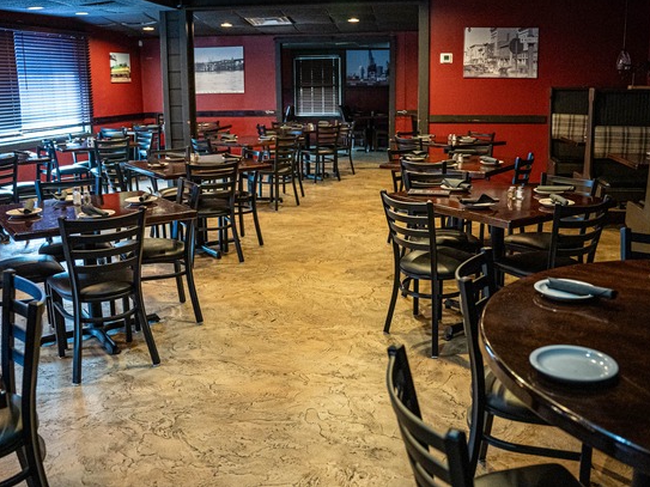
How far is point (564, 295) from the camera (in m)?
2.02
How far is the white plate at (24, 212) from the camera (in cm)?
374.0
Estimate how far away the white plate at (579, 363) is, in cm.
156.2
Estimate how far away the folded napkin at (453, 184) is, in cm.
424.0
